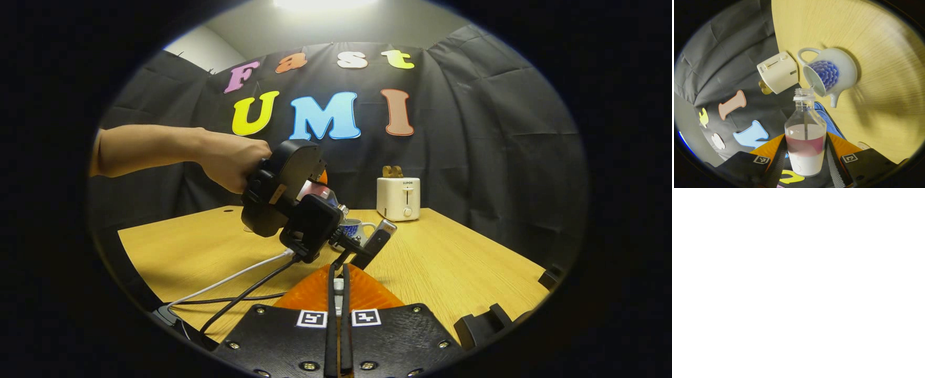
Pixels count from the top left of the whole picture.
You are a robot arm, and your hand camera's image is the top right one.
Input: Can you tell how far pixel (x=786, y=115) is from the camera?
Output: 54.5 centimeters
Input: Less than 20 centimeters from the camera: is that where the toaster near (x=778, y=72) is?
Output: no
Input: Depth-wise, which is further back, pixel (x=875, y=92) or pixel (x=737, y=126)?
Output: pixel (x=737, y=126)
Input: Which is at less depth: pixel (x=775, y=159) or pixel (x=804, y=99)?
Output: pixel (x=775, y=159)
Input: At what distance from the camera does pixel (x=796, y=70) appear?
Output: 41.9 centimeters
